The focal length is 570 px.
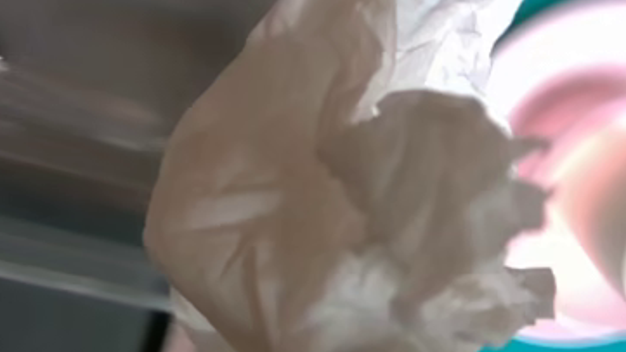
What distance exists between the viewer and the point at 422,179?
0.303ft

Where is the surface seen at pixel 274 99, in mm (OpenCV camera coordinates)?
(-7, -14, 103)

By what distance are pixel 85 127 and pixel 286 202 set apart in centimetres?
19.9

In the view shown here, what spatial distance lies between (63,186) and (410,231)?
9.08 inches

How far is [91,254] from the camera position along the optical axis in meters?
0.29

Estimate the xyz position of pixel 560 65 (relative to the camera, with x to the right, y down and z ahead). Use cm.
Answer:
(12.0, -5.4, 27.1)

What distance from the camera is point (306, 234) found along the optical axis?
0.09 m

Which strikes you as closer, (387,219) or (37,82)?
(387,219)

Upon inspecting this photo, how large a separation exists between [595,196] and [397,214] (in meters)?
0.18

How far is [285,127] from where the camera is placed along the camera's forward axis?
100 millimetres

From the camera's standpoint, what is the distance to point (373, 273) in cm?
8.7

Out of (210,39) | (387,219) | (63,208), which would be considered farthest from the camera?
(63,208)

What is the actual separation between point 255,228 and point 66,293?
0.24 m

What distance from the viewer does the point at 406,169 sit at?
9.3cm

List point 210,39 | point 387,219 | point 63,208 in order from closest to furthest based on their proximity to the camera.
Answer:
point 387,219 < point 210,39 < point 63,208

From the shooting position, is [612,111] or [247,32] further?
[612,111]

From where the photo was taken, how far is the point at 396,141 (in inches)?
3.72

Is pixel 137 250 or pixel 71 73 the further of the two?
pixel 137 250

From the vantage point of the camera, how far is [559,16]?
9.85 inches

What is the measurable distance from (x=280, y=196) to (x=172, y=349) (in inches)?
9.75

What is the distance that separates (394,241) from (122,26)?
0.664 ft

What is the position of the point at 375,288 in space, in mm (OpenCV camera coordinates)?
(9, 17, 87)

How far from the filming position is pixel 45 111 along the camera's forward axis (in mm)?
259
